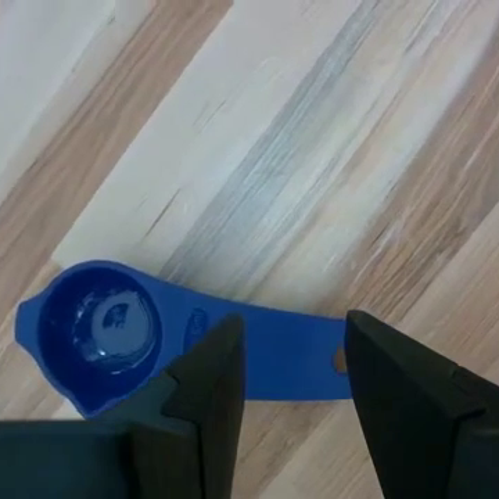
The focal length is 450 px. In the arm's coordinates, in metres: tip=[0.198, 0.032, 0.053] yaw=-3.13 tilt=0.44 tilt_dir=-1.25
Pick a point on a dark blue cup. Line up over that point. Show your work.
Dark blue cup: pixel (94, 333)
Where the gripper would land: (301, 316)
Gap right in the image ≈ -0.084 m
Gap up in the image ≈ -0.008 m
Image right, in the arm's axes = (cos(yaw), sin(yaw)) = (cos(-3.13), sin(-3.13)) = (-1.000, -0.012)
Image up, in the arm's axes = (-sin(yaw), cos(yaw)) = (0.012, -1.000)
Move = gap right × image right + gap up × image up = -0.084 × (-1.000, -0.012) + (-0.008) × (0.012, -1.000) = (0.084, 0.009) m
Goal = tip + move = (0.198, 0.032) + (0.084, 0.009) = (0.282, 0.041) m
Distance to move = √(0.084² + 0.009²) = 0.084 m
Lined up already (within 0.02 m)? 0.084 ≥ 0.02, so no
